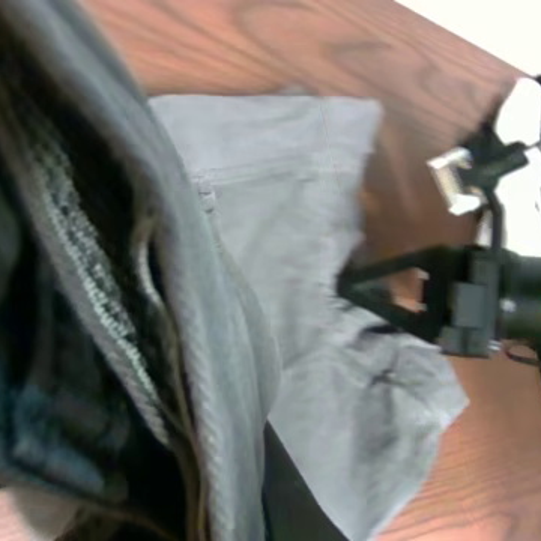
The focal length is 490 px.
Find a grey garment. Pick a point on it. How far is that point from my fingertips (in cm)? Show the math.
Where the fingertips would meet: at (221, 444), depth ~ 9.5 cm
Grey garment: at (274, 149), depth ~ 33.2 cm
Ahead = object depth - fingertip depth = 33.2 - 9.5 = 23.7 cm
Right of the fingertips ~ 3.4 cm
Down from the fingertips ~ -11.7 cm
Total distance = sqrt(ahead**2 + right**2 + down**2) = sqrt(23.7**2 + 3.4**2 + (-11.7)**2) = 26.6 cm
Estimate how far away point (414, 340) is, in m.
0.347
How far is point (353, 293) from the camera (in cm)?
35.1
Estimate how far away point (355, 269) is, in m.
0.365
